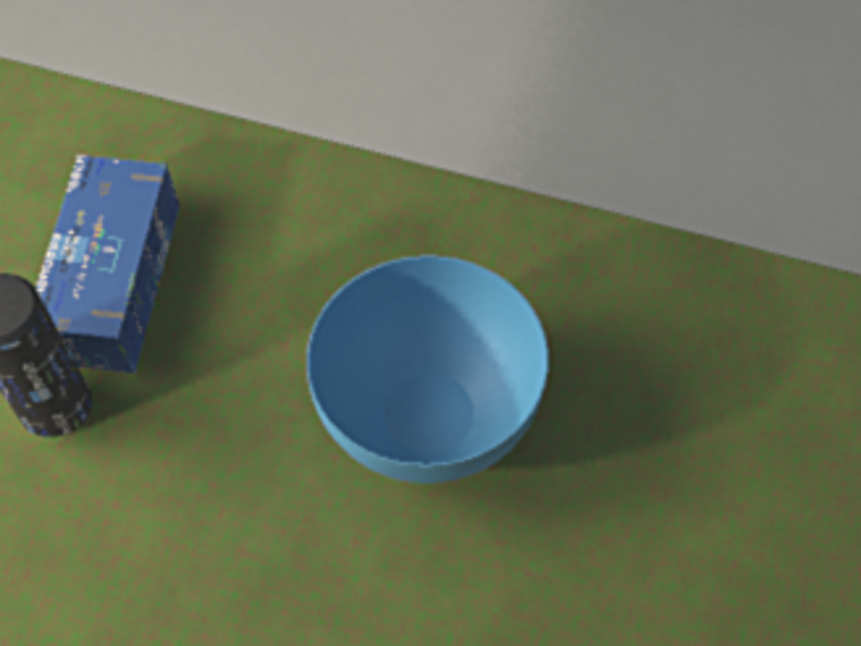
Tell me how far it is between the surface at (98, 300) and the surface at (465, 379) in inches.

10 in

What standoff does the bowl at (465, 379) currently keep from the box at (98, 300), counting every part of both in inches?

5 in

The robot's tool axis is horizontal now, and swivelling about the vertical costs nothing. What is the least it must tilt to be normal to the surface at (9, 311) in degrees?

90°

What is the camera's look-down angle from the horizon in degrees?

59°

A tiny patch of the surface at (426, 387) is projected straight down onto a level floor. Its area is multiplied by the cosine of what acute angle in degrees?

1°

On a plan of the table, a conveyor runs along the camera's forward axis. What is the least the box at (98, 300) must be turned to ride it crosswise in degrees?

82°

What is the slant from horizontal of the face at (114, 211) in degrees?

0°

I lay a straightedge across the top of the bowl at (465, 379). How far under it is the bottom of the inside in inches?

3 in

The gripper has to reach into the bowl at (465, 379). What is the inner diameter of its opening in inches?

6 in

